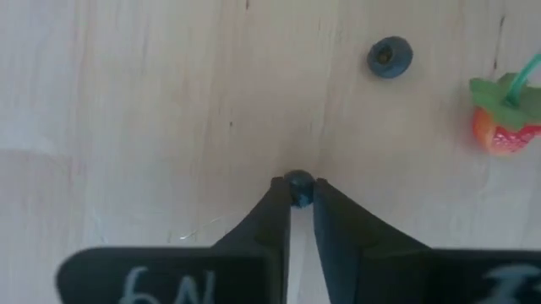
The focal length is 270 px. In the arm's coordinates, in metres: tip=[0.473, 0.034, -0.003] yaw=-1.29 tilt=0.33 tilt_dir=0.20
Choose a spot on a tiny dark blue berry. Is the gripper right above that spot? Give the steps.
Tiny dark blue berry: pixel (297, 185)
Going straight down, the gripper lands at: (296, 197)
Gap right in the picture: about 0.000 m
Gap up in the picture: about 0.005 m
Picture right, in the arm's axes = (cos(yaw), sin(yaw)) = (cos(-1.29), sin(-1.29)) = (0.277, -0.961)
Picture up, in the arm's axes = (-sin(yaw), cos(yaw)) = (0.961, 0.277)
Move = gap right * picture right + gap up * picture up = 0.000 * (0.277, -0.961) + 0.005 * (0.961, 0.277) = (0.005, 0.001) m
Target = tip + move = (0.473, 0.034) + (0.005, 0.001) = (0.478, 0.035) m
Length of the move = sqrt(0.005^2 + 0.001^2) = 0.005 m
Lined up (within 0.02 m)? 0.005 < 0.02, so yes
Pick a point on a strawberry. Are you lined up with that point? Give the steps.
Strawberry: pixel (505, 127)
Going straight down, the gripper lands at: (296, 197)
Gap right in the picture: about 0.067 m
Gap up in the picture: about 0.027 m
Picture right, in the arm's axes = (cos(yaw), sin(yaw)) = (cos(-1.29), sin(-1.29)) = (0.277, -0.961)
Picture up, in the arm's axes = (-sin(yaw), cos(yaw)) = (0.961, 0.277)
Move = gap right * picture right + gap up * picture up = 0.067 * (0.277, -0.961) + 0.027 * (0.961, 0.277) = (0.045, -0.057) m
Target = tip + move = (0.473, 0.034) + (0.045, -0.057) = (0.518, -0.023) m
Length of the move = sqrt(0.045^2 + (-0.057)^2) = 0.073 m
Lined up (within 0.02 m)? 0.073 >= 0.02, so no
